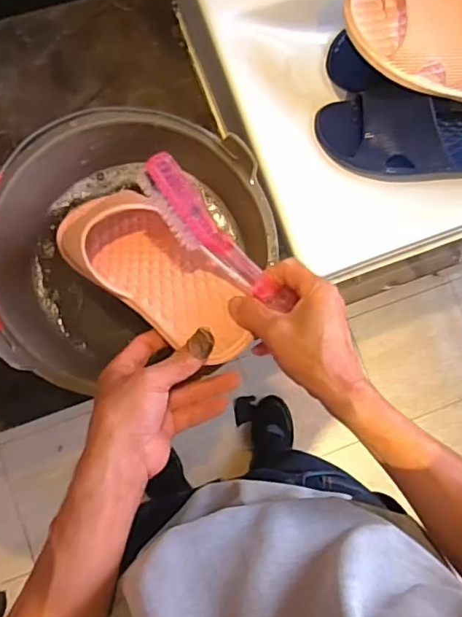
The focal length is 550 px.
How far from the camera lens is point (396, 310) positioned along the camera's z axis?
146.4cm

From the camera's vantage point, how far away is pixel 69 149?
1.864ft

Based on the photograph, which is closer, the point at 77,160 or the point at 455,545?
the point at 455,545

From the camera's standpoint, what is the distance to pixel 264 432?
1.340m

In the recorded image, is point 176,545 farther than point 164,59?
No

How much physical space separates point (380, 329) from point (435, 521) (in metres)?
1.102

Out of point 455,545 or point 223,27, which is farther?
point 223,27

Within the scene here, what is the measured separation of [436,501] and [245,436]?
1.002 metres

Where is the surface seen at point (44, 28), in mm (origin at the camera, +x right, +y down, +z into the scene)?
(-244, -370, 750)

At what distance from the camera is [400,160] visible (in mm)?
616

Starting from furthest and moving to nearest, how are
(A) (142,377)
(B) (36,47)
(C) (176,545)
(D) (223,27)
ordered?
(B) (36,47) > (D) (223,27) > (A) (142,377) > (C) (176,545)

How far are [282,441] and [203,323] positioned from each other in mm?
874

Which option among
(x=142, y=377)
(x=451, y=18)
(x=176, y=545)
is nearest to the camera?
(x=176, y=545)

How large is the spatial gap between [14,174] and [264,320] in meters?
0.290

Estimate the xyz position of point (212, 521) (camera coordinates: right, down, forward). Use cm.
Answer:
(-1.3, 16.1, 41.9)

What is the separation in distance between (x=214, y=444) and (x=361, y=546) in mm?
1048

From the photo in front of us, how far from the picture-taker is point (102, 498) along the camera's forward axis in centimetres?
40.1

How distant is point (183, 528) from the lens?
410 millimetres

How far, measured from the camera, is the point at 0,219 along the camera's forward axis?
551 mm

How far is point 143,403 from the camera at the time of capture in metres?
0.422

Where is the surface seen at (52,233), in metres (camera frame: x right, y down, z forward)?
(-0.196, -0.084, 0.631)

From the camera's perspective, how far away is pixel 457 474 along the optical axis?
15.81 inches

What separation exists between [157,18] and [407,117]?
0.371 m
